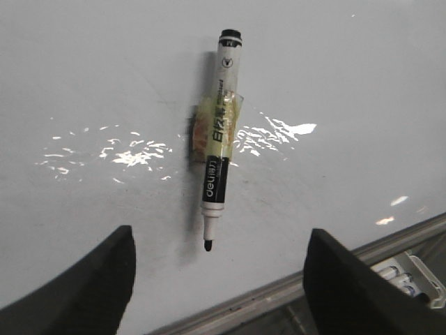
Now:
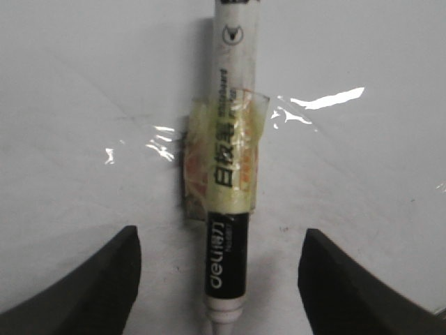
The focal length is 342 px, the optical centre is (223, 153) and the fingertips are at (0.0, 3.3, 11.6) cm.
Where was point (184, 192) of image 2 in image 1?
[191, 148]
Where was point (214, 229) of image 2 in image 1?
[211, 164]
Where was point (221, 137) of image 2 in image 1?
[217, 115]
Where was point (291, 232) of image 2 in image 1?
[249, 184]
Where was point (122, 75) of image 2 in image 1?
[163, 77]
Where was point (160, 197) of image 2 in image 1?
[177, 150]
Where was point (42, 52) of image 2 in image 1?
[121, 58]
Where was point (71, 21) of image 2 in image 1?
[138, 43]
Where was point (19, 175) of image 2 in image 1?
[105, 126]
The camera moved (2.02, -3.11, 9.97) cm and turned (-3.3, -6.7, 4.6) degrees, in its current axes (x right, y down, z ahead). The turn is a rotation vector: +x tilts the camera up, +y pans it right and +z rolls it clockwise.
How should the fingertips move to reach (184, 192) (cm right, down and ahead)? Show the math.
Match in image 1: (191, 148)
Lens distortion: small
Without the rotation = (191, 148) rotated by (3.3, 6.7, -4.6) degrees = (230, 129)
Shift in y = 129 - 192 = -63 px
Pixels from centre = 129 - 153 = -24 px
Depth = (focal length × move down - pixels from centre × move ahead) / shift = (342 × (-3.11) - (-24) × 9.97) / (-63) = (-1063.62 - (-239.28)) / (-63) = -824.34 / (-63) = 13.1 cm
Right of the camera = (x - centre x) × depth / focal length = (184 - 223) × 13.1 / 342 = -1.5 cm
Down from the camera = (y - centre y) × depth / focal length = (192 - 153) × 13.1 / 342 = 1.5 cm
From the fingertips = (right, down, depth) - fingertips = (-1.5, 1.5, 13.1) - (0.0, 3.3, 11.6) = (-1.5, -1.8, 1.5) cm
Would closing now pinch that exact spot? no
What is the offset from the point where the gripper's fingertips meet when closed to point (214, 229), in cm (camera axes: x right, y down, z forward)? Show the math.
Match in image 1: (211, 164)
Lens distortion: small
Without the rotation = (211, 164) rotated by (3.3, 6.7, -4.6) degrees = (251, 144)
Shift in y = 144 - 229 = -85 px
Pixels from centre = 144 - 153 = -9 px
Depth = (focal length × move down - pixels from centre × move ahead) / shift = (342 × (-3.11) - (-9) × 9.97) / (-85) = (-1063.62 - (-89.73)) / (-85) = -973.89 / (-85) = 11.5 cm
Right of the camera = (x - centre x) × depth / focal length = (214 - 223) × 11.5 / 342 = -0.3 cm
Down from the camera = (y - centre y) × depth / focal length = (229 - 153) × 11.5 / 342 = 2.6 cm
From the fingertips = (right, down, depth) - fingertips = (-0.3, 2.6, 11.5) - (0.0, 3.3, 11.6) = (-0.3, -0.7, -0.1) cm
Would closing now pinch that exact spot? yes
